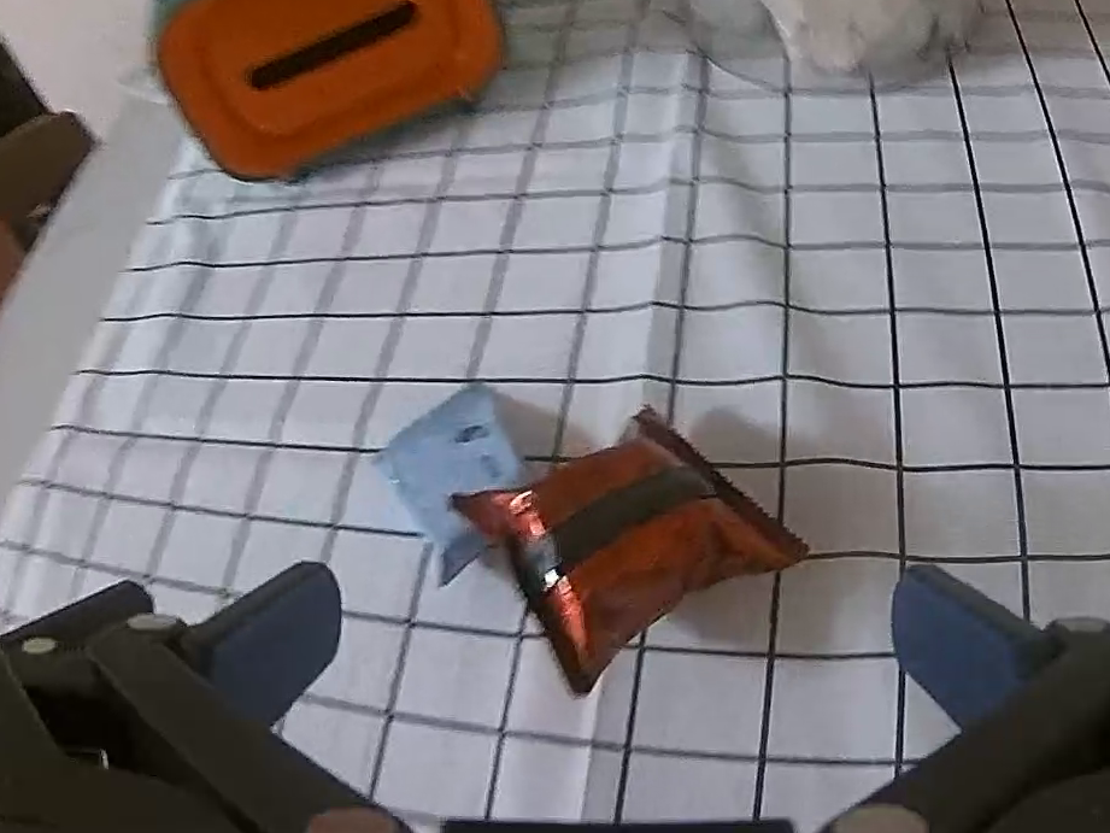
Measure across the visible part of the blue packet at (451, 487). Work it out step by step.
True size ≈ 5.1 cm
Edges: (408, 512), (515, 451)
Apparent size = √((515 - 408)² + (512 - 451)²) = 123 px
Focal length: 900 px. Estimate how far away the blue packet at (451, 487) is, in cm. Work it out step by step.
Depth = focal length · true size / apparent size = 900 · 5.1 / 123 = 37.3 cm
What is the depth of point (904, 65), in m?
0.470
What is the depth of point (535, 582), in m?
0.287
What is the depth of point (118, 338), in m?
0.472
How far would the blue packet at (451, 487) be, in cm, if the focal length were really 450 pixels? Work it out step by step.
Depth = focal length · true size / apparent size = 450 · 5.1 / 123 = 18.7 cm
